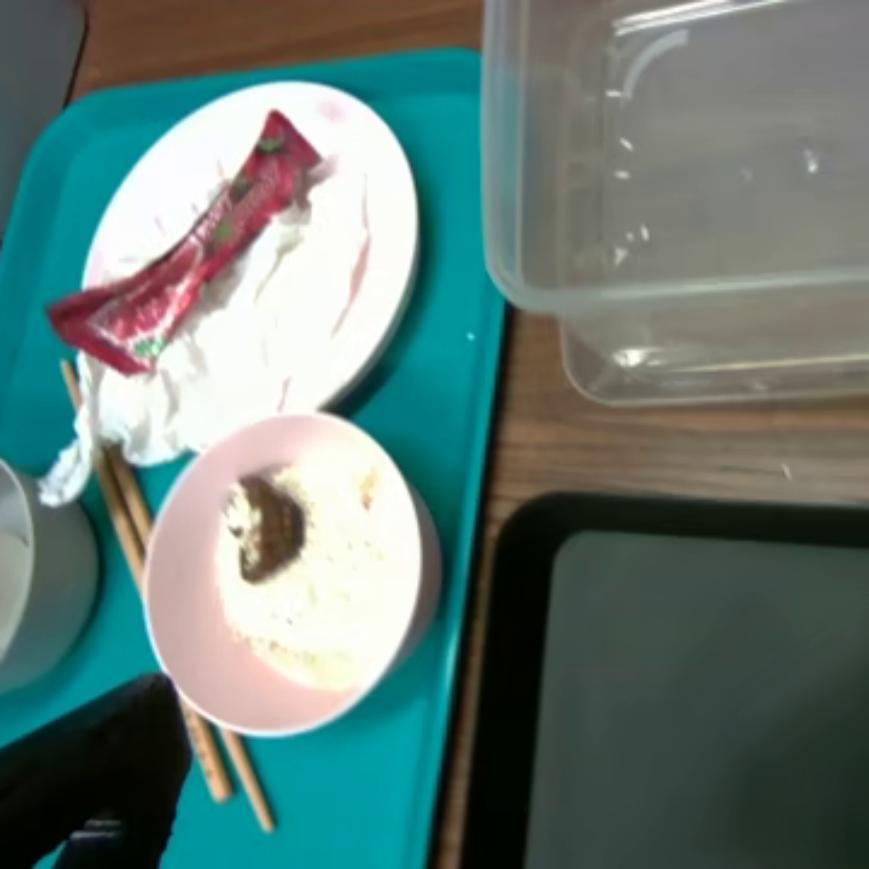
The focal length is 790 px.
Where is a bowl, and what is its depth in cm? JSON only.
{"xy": [249, 698], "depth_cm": 29.8}
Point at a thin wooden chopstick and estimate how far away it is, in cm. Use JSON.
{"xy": [114, 469], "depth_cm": 37.6}
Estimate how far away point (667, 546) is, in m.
0.295
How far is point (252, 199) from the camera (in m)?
0.341
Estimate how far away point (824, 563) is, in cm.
27.6
